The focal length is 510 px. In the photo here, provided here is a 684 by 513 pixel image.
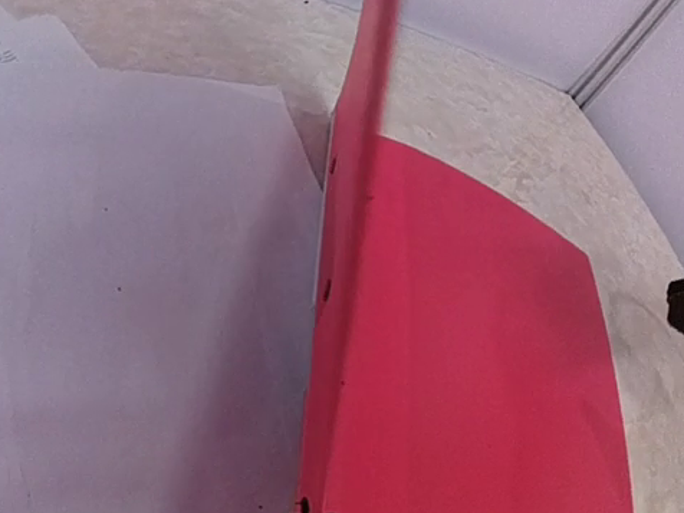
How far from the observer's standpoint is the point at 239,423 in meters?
0.191

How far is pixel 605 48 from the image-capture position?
27.13 inches

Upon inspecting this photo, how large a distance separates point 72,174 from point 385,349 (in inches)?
6.90

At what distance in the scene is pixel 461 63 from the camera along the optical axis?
0.550m

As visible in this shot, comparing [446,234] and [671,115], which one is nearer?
[446,234]

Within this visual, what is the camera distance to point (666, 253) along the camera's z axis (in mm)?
538

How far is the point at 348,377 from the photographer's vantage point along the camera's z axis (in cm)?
21.9

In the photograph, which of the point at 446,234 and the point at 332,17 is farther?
the point at 332,17

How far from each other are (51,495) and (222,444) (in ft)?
0.224

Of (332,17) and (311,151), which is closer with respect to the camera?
(311,151)

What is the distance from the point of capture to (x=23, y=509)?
0.131 metres

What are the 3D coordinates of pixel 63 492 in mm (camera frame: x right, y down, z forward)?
(-94, 80, 142)

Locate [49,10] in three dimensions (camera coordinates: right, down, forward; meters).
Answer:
(-0.206, -0.181, 0.295)

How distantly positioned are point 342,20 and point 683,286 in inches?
15.56

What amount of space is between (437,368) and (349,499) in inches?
3.38

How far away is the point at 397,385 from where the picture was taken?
0.748ft

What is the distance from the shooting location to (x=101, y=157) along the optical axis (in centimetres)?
23.8

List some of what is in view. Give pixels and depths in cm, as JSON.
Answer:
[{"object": "files", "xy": [104, 341], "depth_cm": 18.3}]
